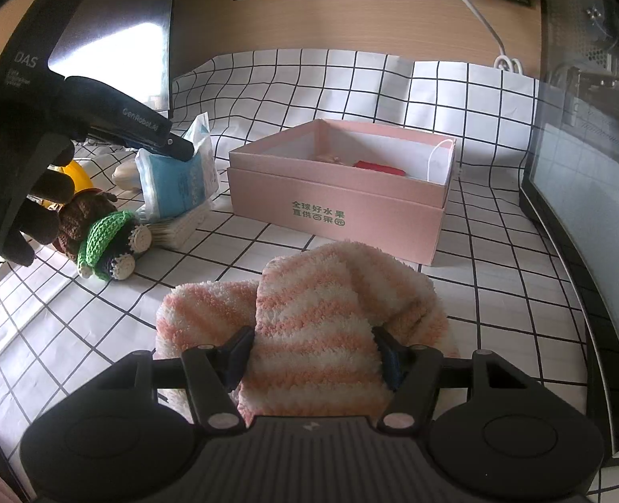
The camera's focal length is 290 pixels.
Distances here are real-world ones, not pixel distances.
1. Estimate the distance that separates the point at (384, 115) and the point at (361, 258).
349 mm
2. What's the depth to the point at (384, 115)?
398 mm
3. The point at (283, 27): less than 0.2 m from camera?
no
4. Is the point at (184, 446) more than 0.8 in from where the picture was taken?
yes
